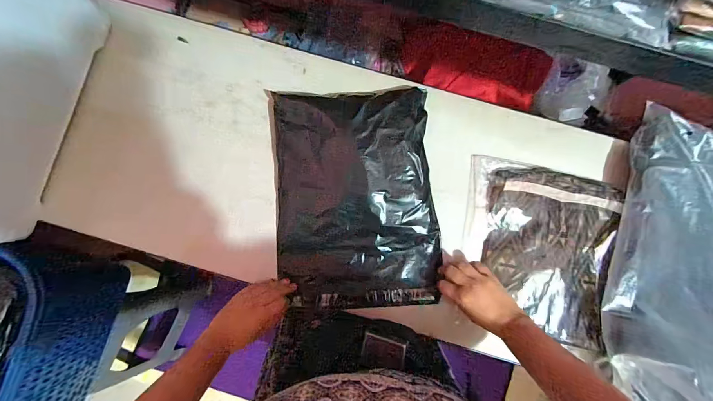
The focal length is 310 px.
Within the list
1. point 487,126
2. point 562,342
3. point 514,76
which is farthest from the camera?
point 514,76

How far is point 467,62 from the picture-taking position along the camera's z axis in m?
0.850

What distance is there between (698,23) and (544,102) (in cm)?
68.6

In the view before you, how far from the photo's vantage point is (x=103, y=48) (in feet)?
1.981

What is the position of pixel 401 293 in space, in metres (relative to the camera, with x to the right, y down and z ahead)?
(0.082, 0.169, 0.565)

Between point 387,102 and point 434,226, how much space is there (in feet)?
0.773

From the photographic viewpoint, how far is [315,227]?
565 mm

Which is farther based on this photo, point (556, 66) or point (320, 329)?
point (556, 66)

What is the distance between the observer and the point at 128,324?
0.910 m

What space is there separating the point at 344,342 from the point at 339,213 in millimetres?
228

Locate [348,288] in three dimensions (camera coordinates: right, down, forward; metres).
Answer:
(-0.014, 0.159, 0.565)

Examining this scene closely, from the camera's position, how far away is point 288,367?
0.525m

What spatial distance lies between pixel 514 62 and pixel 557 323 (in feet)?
2.150

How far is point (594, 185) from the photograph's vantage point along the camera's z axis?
568 millimetres

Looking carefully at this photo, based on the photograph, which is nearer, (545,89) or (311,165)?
(311,165)

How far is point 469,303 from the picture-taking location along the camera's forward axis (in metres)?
0.491

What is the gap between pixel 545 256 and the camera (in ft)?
1.803

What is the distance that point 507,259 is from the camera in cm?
55.8

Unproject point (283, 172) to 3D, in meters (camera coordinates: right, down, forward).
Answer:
(-0.130, -0.049, 0.557)

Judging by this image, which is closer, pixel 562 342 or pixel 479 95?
pixel 562 342

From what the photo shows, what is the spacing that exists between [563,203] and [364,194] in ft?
1.151

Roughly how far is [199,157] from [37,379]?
52.3cm

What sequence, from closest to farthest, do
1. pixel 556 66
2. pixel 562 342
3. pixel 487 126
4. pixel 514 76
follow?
1. pixel 562 342
2. pixel 487 126
3. pixel 514 76
4. pixel 556 66
